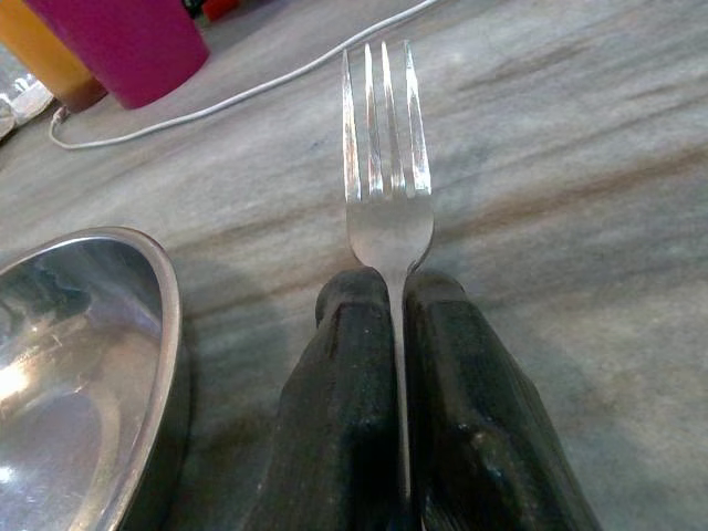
**Question:** Which object, pixel (52, 194) or the fork at (384, 199), has more distance to the camera?
(A) pixel (52, 194) (B) the fork at (384, 199)
**Answer:** A

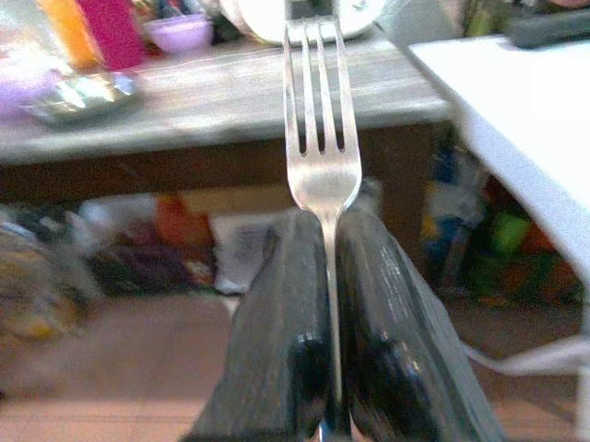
**Question:** Which object, pixel (290, 152) or pixel (430, 96), has more distance to the camera?
(A) pixel (430, 96) (B) pixel (290, 152)
**Answer:** A

